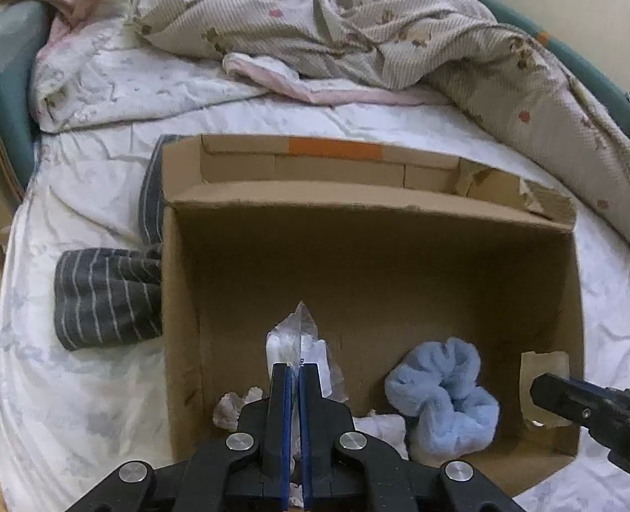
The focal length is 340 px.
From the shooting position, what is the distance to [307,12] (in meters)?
0.557

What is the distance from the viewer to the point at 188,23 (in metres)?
0.516

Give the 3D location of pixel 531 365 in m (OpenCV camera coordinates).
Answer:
(0.126, 0.060, 0.163)

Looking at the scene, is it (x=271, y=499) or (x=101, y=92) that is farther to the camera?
(x=101, y=92)

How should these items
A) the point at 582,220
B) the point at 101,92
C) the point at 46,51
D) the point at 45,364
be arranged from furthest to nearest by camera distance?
the point at 582,220
the point at 101,92
the point at 46,51
the point at 45,364

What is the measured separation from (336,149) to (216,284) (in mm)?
187

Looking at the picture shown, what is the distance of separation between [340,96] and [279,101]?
0.109 m

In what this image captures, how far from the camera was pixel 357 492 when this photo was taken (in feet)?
0.194

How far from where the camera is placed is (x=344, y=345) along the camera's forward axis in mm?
258

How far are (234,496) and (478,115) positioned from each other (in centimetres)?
73.8

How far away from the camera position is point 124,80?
50.2 cm

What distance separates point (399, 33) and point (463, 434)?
0.660 metres

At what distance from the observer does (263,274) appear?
10.10 inches

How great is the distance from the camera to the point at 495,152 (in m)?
0.567

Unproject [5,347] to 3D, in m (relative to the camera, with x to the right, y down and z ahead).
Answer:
(-0.291, 0.080, 0.218)

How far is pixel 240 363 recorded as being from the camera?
0.779 ft

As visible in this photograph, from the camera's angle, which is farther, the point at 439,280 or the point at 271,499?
the point at 439,280

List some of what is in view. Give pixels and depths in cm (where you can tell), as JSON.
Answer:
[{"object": "clear plastic packet", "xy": [297, 344]}, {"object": "rumpled beige quilt", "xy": [353, 20], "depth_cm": 57.5}, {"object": "dark striped cloth", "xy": [102, 299], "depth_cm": 24.7}, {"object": "white sheet", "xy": [85, 394], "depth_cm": 21.8}, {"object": "open cardboard box", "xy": [571, 327], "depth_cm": 21.1}, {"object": "light-blue fluffy cloth", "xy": [443, 394], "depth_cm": 22.8}]
